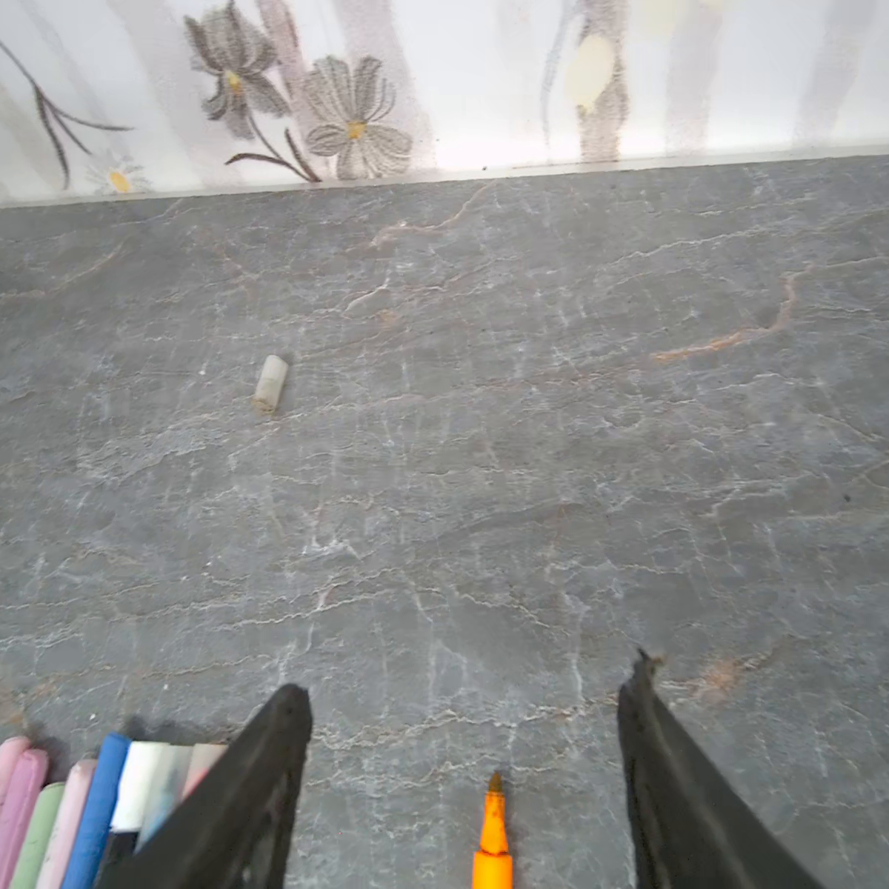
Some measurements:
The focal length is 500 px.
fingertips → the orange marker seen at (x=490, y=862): 145 mm
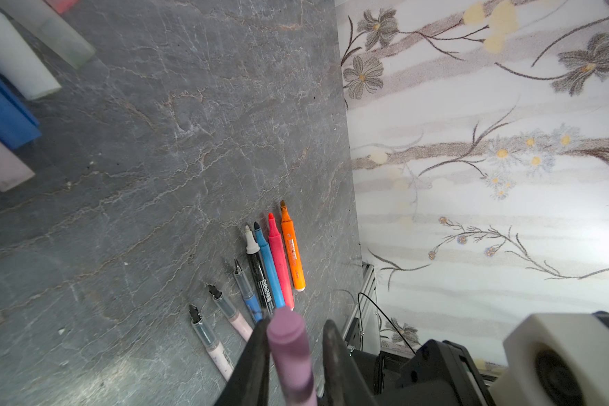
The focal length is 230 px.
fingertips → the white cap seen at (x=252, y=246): 149 mm
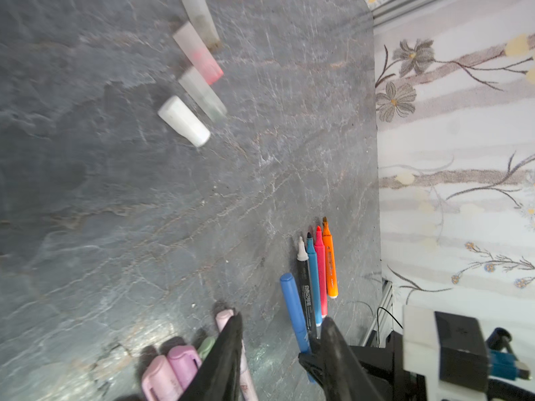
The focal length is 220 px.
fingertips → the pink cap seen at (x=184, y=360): 100 mm
